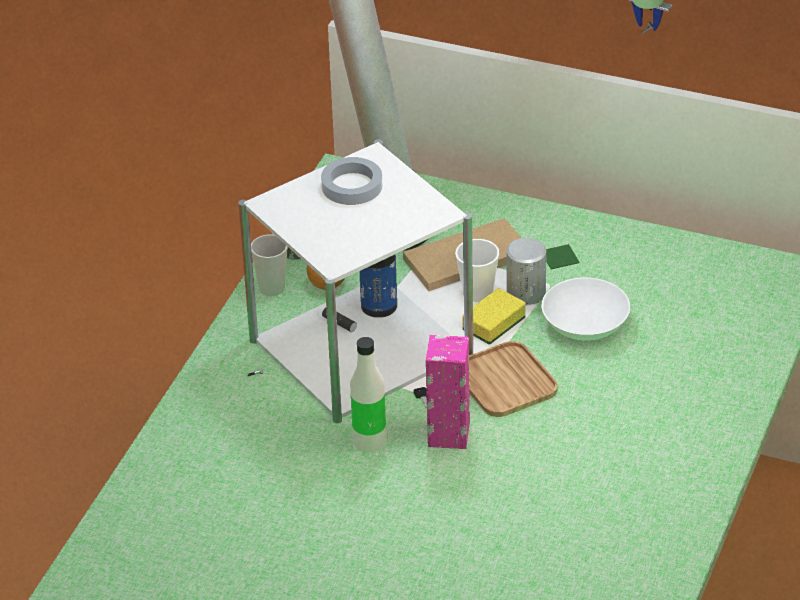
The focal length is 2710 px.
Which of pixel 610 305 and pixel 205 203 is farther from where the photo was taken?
pixel 205 203

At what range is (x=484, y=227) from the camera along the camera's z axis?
5251mm

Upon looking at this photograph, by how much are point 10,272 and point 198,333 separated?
1.627ft

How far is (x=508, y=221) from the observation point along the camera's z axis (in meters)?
5.297

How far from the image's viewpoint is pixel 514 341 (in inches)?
197.04

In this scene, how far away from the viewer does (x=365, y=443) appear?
479.3cm

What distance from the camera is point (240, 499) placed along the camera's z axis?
4722 millimetres

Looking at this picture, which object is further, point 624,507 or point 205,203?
point 205,203

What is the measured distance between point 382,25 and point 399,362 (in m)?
2.089

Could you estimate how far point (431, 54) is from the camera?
5314 millimetres

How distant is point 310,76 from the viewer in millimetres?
6733

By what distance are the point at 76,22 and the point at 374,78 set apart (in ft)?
7.000

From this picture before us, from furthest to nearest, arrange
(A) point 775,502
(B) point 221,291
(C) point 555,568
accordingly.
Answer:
(B) point 221,291, (A) point 775,502, (C) point 555,568

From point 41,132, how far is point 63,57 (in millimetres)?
316

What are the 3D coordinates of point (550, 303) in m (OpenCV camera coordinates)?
(0.281, 0.007, 5.059)

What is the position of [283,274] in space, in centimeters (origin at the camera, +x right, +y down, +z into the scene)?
(-22.0, -4.8, 511.9)

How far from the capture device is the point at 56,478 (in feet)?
18.545
